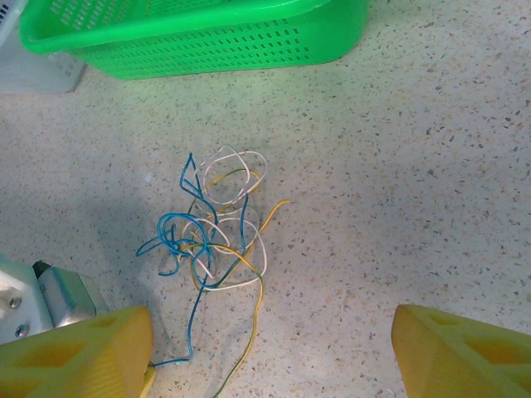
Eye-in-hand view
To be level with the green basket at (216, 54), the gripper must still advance 25 cm.
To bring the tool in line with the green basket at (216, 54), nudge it left.
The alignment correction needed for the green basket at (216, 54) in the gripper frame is 5 cm to the left and 6 cm up.
